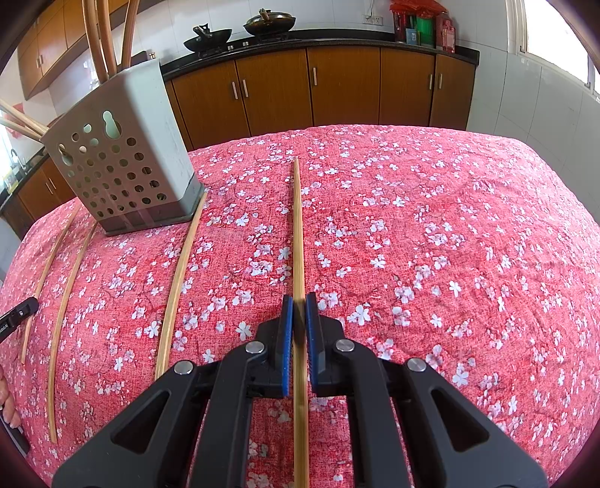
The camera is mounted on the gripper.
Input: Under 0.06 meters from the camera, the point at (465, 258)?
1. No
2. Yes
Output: 1.
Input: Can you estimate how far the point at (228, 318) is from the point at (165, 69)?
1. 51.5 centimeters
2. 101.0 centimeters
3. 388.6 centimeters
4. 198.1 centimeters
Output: 4.
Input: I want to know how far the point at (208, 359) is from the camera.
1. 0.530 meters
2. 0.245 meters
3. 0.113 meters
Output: 3.
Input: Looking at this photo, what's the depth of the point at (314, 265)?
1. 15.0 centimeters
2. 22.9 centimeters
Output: 1.
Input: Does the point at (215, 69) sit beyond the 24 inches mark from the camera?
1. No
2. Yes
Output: 2.
